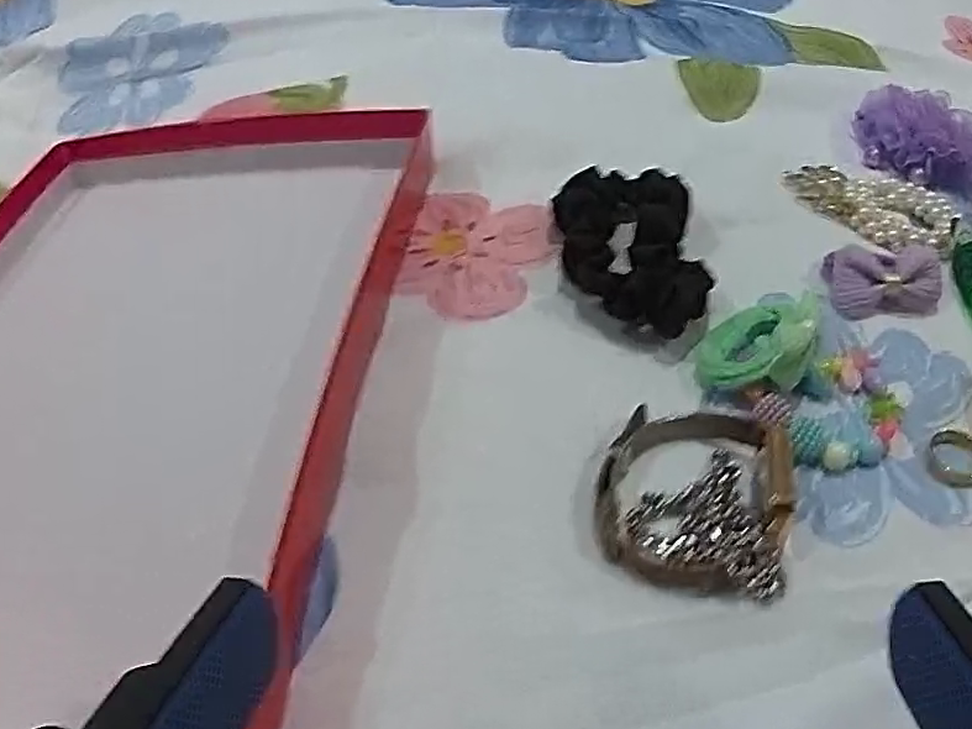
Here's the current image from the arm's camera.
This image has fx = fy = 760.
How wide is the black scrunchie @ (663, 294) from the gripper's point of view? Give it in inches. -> 1.8in.
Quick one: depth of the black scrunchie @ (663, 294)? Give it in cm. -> 26.5cm.
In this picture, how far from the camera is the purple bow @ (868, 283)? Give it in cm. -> 28.7cm.
